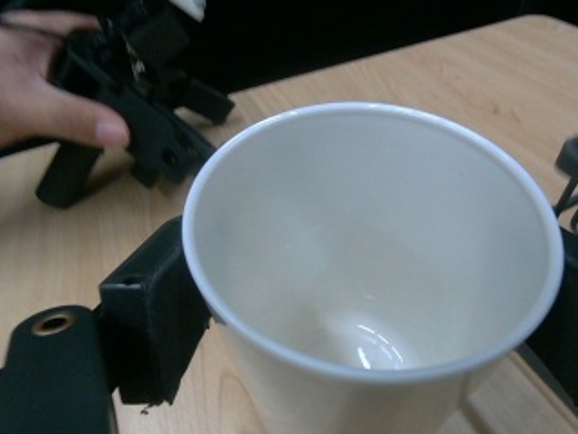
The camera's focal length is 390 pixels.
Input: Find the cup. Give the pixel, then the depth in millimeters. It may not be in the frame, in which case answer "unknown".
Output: (x=372, y=263), 131 mm
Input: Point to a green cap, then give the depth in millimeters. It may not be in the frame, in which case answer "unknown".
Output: unknown
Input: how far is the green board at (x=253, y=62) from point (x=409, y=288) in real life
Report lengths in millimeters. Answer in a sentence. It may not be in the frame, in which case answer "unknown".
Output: unknown
